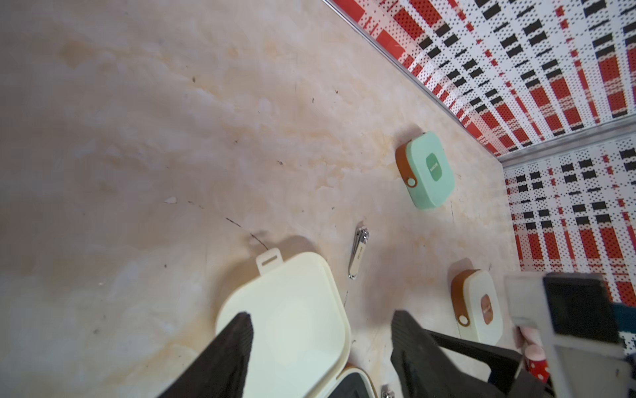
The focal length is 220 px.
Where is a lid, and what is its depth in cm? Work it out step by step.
Position in the image: (425, 151)
Edges: (417, 137), (446, 198)
Size in the image = √((446 - 417)² + (198 - 137)²) = 68 px
Real size ≈ 10.3 cm
Distance = focal length × real size / size in the image = 220 × 10.3 / 68 = 33.3 cm
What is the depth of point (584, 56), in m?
0.42
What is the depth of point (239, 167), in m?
0.20
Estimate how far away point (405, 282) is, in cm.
30.1
